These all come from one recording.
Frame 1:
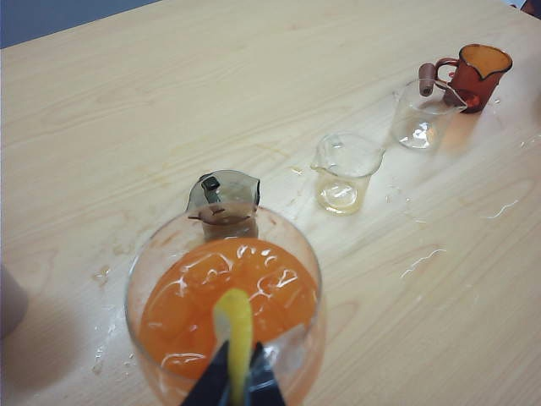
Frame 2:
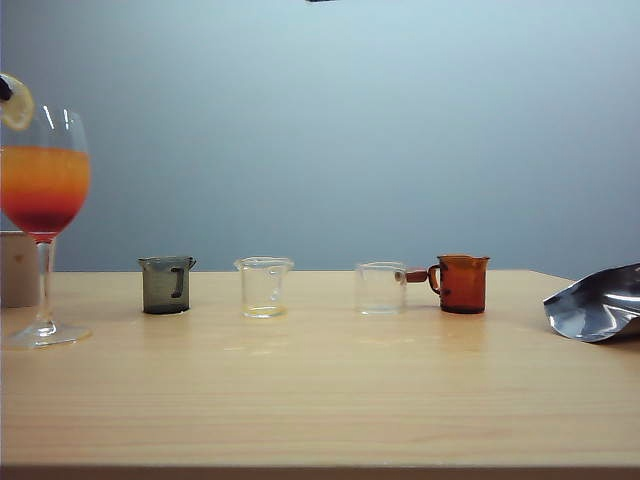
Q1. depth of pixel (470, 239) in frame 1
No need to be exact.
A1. 37 centimetres

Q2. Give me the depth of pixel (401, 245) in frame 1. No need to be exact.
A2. 36 centimetres

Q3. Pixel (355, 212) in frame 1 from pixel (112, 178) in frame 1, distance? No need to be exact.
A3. 26 centimetres

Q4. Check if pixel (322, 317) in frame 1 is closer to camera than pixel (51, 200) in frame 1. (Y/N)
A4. Y

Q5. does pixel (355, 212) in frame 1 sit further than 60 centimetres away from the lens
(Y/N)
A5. N

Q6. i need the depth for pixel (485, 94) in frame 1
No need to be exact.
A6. 46 centimetres

